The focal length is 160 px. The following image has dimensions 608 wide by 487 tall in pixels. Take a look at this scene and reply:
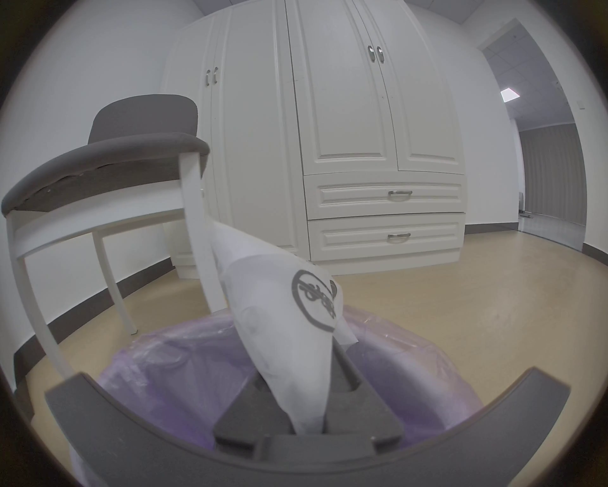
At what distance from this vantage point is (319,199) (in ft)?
2.127

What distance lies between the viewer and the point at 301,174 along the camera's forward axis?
63.0cm

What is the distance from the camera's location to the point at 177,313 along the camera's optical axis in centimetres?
50.6

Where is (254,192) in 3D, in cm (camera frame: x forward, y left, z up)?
(66.5, 21.1, 21.7)

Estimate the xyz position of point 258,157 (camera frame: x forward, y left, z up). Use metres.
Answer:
(0.625, 0.191, 0.360)

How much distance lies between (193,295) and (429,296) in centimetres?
96.2

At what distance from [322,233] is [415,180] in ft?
1.541

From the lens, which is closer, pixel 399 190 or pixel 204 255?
pixel 204 255

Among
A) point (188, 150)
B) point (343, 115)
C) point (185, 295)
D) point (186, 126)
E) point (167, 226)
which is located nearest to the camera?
point (188, 150)

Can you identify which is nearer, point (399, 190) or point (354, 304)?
point (354, 304)

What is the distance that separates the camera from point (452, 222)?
62.1cm

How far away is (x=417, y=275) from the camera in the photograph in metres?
0.630

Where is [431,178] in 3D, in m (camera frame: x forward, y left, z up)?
(0.583, -0.561, 0.288)

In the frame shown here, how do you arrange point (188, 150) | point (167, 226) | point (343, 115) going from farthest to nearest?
point (167, 226) → point (343, 115) → point (188, 150)

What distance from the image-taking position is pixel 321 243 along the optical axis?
702 millimetres

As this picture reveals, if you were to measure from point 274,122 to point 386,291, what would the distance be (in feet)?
2.637

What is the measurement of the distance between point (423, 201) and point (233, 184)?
2.733ft

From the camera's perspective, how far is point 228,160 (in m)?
0.635

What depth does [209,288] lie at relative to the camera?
0.655ft

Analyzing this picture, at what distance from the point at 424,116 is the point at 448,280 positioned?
72.6 centimetres

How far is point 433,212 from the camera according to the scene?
0.615 meters

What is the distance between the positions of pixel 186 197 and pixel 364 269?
71.9 centimetres

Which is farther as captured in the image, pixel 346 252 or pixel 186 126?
pixel 346 252
